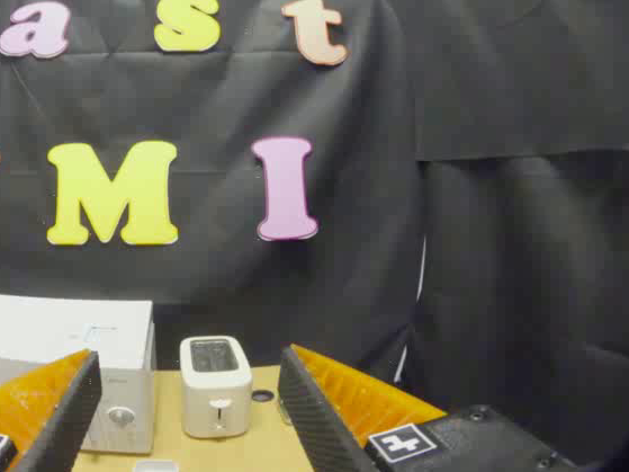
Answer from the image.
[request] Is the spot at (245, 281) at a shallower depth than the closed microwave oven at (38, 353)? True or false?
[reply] false
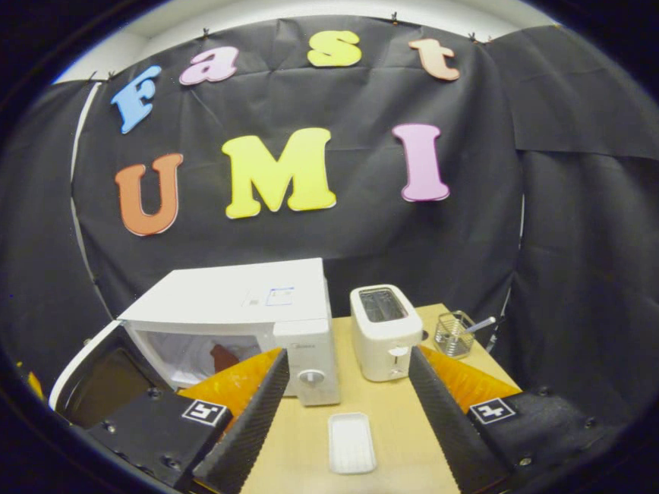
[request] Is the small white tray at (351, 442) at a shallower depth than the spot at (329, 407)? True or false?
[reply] true
